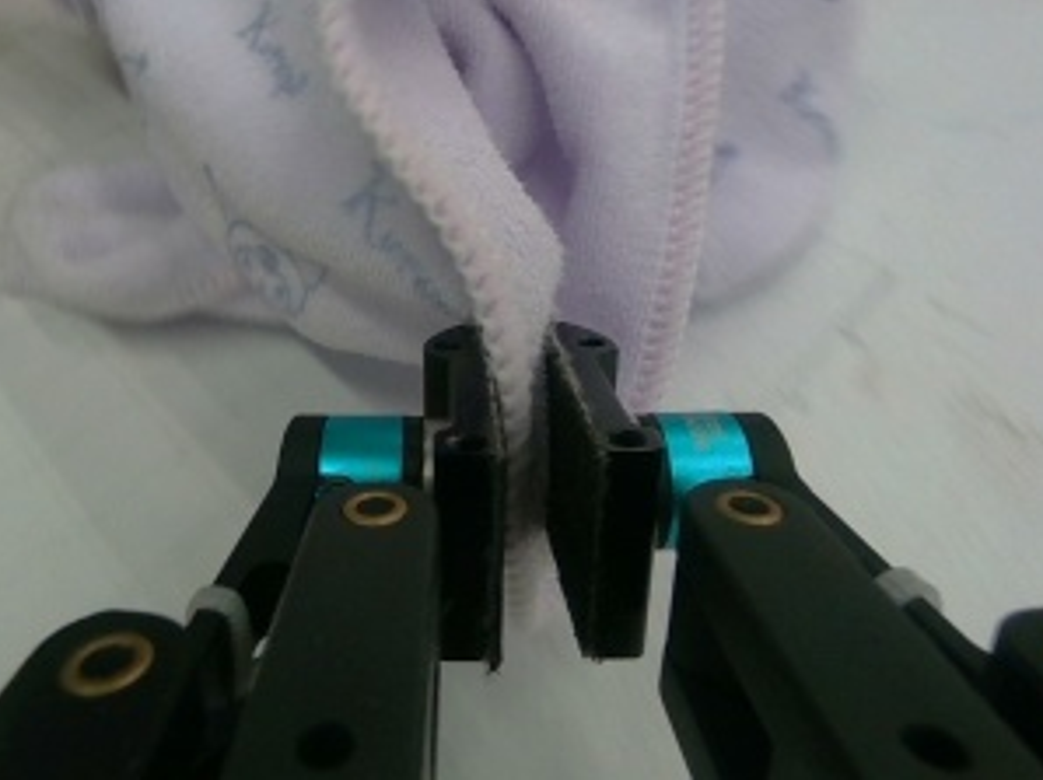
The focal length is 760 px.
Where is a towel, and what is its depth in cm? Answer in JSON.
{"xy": [446, 110], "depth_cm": 10.2}
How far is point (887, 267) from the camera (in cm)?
17.5
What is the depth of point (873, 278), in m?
0.17
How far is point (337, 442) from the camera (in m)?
0.09
